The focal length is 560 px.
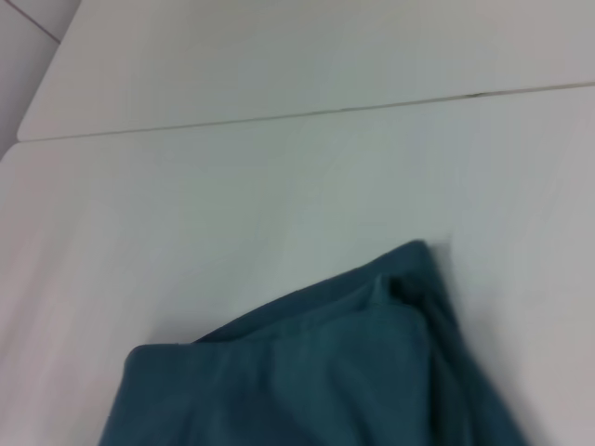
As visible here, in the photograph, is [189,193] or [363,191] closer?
[363,191]

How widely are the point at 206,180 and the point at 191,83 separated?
16.0cm

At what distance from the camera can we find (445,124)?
1.406 feet

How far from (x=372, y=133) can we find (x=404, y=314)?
0.17 meters

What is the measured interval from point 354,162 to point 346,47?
5.37 inches

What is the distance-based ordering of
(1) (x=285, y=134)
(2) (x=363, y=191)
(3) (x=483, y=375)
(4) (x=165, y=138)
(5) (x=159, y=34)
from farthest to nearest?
(5) (x=159, y=34) > (4) (x=165, y=138) > (1) (x=285, y=134) > (2) (x=363, y=191) > (3) (x=483, y=375)

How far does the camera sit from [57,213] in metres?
0.69

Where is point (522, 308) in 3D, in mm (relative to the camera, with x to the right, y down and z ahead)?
(130, 49, 336)

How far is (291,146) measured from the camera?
51.3cm

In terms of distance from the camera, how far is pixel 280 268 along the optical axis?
453 mm

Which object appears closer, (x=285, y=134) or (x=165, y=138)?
(x=285, y=134)

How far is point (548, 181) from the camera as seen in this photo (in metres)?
0.36

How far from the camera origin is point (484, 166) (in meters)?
0.39

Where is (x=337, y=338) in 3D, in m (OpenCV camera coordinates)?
(0.022, 0.075, 0.374)

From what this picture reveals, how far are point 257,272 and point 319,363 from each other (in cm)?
11.9

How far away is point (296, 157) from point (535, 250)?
229 mm

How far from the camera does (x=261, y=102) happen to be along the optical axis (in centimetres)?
56.8

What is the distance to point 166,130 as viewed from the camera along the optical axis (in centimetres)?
64.1

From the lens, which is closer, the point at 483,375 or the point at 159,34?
the point at 483,375

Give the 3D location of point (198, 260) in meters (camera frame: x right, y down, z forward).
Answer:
(-0.095, 0.031, 0.512)

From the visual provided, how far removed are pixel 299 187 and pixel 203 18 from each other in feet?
1.13

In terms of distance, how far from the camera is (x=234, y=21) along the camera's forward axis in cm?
66.6

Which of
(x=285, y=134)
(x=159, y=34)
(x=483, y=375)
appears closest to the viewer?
(x=483, y=375)
